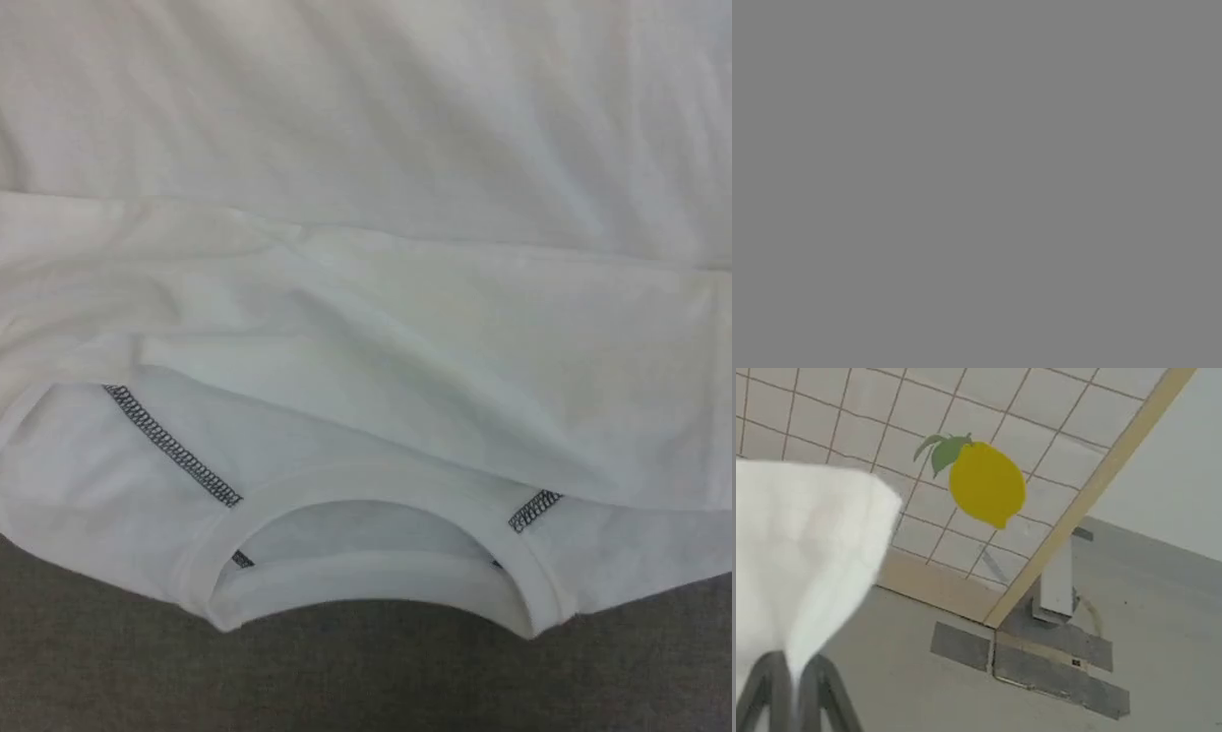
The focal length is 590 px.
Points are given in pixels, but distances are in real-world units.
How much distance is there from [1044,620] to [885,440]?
33.7 centimetres

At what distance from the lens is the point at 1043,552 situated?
68.5 centimetres

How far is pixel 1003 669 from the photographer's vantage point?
74.3cm

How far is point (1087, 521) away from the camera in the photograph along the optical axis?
0.90 metres

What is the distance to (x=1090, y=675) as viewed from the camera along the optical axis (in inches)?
31.06

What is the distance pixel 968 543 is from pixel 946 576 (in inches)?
2.31

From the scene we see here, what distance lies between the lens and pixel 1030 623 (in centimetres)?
80.2

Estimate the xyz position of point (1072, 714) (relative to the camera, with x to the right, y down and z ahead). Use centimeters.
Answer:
(10.5, 19.3, 74.0)

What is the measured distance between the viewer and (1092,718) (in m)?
0.75

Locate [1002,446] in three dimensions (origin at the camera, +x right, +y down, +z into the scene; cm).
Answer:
(1.9, -9.6, 60.3)

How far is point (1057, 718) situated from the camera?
0.73 metres

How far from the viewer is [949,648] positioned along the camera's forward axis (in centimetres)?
73.6

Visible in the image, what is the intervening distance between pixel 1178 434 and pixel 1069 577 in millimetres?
198

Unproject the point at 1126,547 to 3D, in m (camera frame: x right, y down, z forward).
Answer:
(0.193, 0.001, 0.930)

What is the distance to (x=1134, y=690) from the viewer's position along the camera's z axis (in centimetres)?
80.0

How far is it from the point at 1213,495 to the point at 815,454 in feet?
1.62
